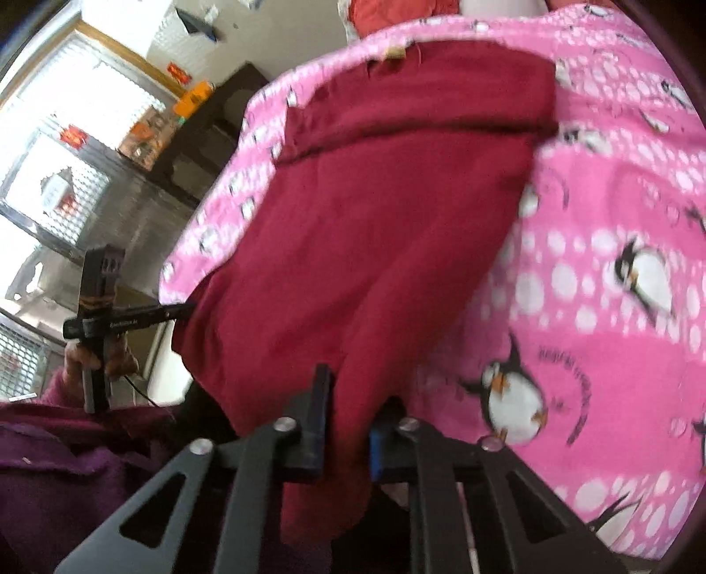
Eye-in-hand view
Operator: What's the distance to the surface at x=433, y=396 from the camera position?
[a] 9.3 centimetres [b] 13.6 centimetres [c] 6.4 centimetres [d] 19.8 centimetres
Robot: b
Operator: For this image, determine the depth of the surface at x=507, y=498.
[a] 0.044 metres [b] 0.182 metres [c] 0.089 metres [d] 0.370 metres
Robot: a
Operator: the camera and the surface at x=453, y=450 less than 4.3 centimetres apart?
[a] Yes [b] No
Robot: b
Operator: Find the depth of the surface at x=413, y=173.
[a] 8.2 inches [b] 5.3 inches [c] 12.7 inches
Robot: a
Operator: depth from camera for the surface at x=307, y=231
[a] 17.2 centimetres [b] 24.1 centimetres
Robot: b
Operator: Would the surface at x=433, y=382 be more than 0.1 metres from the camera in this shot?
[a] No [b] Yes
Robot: b
